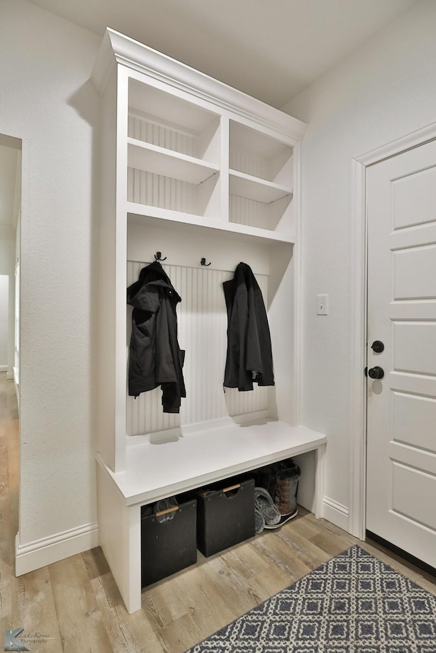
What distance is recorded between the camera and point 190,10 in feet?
5.70

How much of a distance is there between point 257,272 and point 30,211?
1465mm

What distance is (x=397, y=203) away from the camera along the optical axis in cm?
181

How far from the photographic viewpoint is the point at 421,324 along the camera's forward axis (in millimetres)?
1718

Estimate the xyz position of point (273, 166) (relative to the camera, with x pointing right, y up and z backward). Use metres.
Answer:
(0.41, 1.17, -2.53)

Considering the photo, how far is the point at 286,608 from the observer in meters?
1.50

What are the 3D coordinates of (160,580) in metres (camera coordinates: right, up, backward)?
(-0.27, -1.21, -1.67)

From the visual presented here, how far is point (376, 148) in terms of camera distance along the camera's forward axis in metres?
1.89

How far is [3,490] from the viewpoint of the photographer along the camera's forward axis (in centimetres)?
248

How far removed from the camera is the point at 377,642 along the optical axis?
134 cm

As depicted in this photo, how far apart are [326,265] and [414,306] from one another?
0.61 metres

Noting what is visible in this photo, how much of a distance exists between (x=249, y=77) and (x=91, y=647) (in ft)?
9.92

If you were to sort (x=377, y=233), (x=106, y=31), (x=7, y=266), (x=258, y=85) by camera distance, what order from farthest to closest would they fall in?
(x=7, y=266), (x=258, y=85), (x=377, y=233), (x=106, y=31)

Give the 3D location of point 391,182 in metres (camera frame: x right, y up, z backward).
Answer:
(0.92, 0.76, -1.84)

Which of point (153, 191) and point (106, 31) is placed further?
point (153, 191)

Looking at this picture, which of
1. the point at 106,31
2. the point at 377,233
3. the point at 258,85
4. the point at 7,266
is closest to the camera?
the point at 106,31

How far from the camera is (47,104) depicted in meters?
1.76

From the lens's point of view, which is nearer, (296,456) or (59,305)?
(59,305)

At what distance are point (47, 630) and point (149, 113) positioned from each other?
2.54m

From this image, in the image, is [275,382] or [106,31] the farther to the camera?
[275,382]

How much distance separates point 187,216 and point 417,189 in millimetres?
1169

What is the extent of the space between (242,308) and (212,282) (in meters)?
0.27

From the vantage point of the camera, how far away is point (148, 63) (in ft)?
5.54
